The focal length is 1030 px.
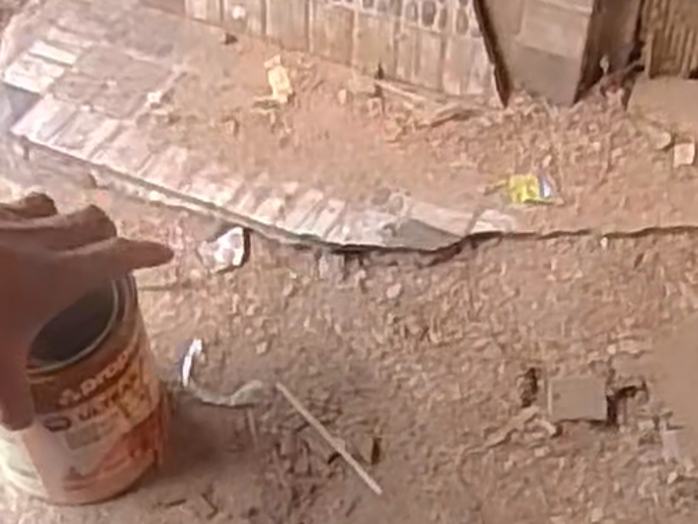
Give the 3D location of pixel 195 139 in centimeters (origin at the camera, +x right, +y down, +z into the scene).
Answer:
(-11.2, -8.8, 79.4)

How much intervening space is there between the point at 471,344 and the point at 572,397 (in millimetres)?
76

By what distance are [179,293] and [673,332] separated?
1.129ft

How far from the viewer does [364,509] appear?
24.80 inches

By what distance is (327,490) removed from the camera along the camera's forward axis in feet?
2.086

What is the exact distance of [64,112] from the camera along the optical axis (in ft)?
2.686

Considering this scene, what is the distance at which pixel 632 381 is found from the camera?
2.173ft

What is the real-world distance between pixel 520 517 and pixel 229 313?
248mm

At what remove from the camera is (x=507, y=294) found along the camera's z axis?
70.4 centimetres

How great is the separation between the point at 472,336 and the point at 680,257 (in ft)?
0.514

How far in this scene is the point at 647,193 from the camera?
736 millimetres

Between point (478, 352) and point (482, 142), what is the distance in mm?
178

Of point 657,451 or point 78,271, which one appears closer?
point 78,271

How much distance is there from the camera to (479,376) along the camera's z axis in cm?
67.6

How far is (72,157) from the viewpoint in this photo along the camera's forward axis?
0.792 meters

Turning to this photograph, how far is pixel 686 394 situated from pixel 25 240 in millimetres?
411

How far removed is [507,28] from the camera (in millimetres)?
782

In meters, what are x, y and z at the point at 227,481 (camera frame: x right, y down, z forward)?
(-0.076, 0.140, 0.643)

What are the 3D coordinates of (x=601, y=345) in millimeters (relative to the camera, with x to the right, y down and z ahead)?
(170, 57, 675)
